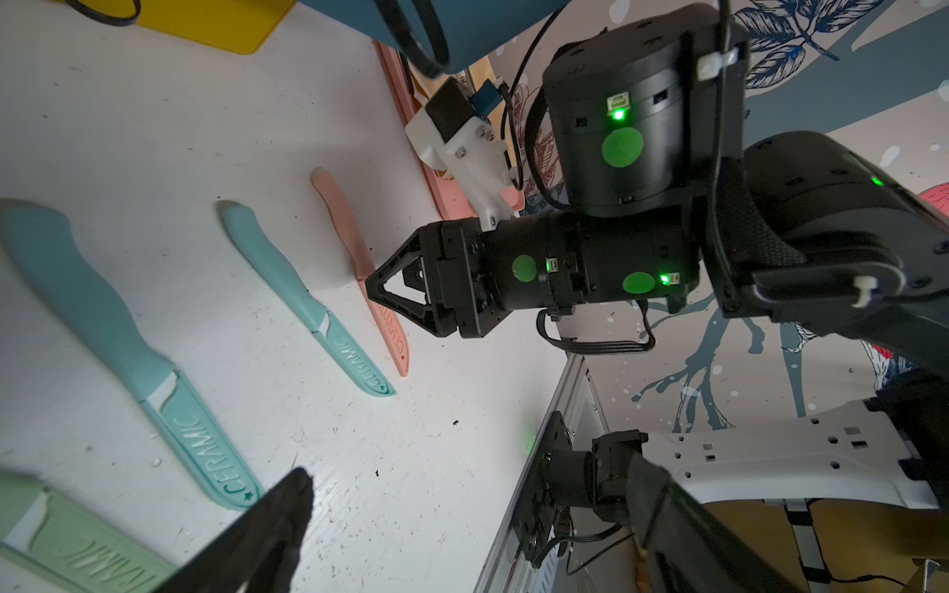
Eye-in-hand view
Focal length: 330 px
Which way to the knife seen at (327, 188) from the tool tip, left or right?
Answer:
left
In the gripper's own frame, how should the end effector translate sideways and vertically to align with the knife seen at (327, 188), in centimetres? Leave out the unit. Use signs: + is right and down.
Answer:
[-11.7, -3.5]
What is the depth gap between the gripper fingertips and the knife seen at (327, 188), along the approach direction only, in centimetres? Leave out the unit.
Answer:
21.4
